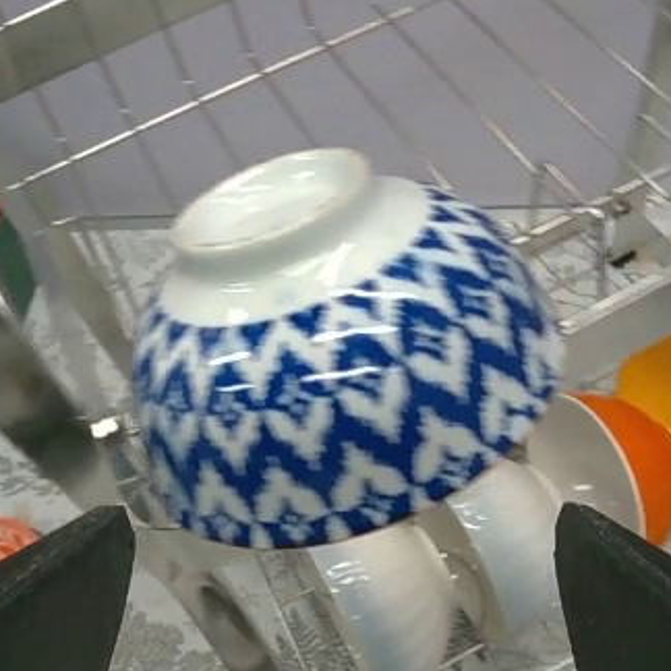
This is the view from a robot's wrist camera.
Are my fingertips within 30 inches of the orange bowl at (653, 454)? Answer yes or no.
Yes.

